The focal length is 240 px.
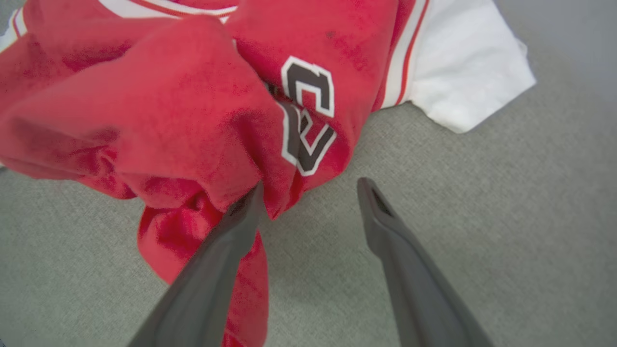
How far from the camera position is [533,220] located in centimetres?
14.8

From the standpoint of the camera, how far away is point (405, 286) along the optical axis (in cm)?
6.4

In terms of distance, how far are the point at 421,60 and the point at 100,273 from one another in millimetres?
247

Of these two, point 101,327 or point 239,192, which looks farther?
point 101,327

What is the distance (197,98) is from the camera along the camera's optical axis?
0.230 feet

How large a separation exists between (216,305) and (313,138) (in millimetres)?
79

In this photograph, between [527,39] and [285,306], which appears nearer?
[285,306]

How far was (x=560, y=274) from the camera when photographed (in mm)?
145

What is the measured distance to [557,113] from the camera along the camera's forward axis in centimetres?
15.8

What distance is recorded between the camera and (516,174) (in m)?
0.151

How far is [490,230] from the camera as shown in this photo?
0.482ft

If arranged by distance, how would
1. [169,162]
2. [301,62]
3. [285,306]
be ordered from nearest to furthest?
[169,162] → [301,62] → [285,306]

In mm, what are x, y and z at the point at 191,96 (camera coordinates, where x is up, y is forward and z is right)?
(23, 70, -35)

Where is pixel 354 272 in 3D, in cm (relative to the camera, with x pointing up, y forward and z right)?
(-6.3, 14.5, 2.9)

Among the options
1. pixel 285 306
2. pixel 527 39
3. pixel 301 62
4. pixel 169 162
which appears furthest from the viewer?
pixel 527 39

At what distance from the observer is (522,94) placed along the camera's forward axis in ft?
0.519

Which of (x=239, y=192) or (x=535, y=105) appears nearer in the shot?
(x=239, y=192)

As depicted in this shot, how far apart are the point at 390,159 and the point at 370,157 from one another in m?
0.013

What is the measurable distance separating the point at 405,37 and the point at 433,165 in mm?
78

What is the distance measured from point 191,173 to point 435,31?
14.7cm

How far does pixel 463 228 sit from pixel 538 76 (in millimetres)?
126

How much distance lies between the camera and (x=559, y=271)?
145 mm

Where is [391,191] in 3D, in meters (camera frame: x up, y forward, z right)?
(-0.013, 0.148, 0.053)
